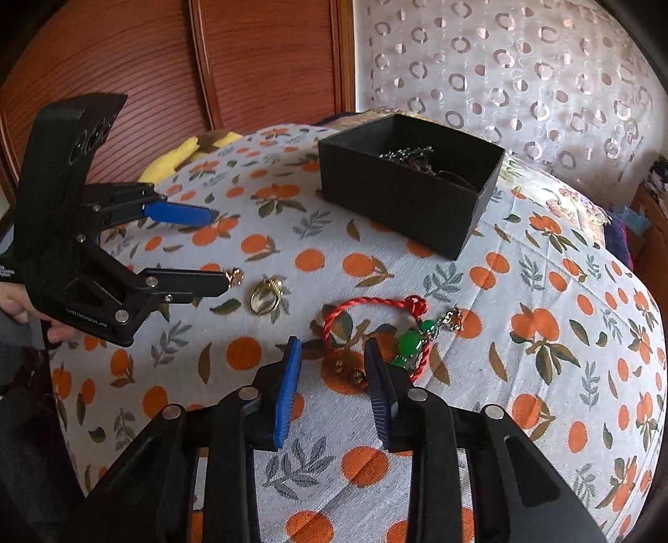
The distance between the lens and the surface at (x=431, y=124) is twenty-two centimetres.
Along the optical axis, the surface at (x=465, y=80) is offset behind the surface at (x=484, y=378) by one hundred thirteen centimetres.
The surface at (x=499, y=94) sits one hundred sixteen centimetres from the camera.
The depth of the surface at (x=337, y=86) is one hundred five centimetres.
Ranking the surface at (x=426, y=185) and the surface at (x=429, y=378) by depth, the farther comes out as the surface at (x=426, y=185).
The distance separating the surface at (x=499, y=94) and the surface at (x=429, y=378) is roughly two hundred six centimetres.
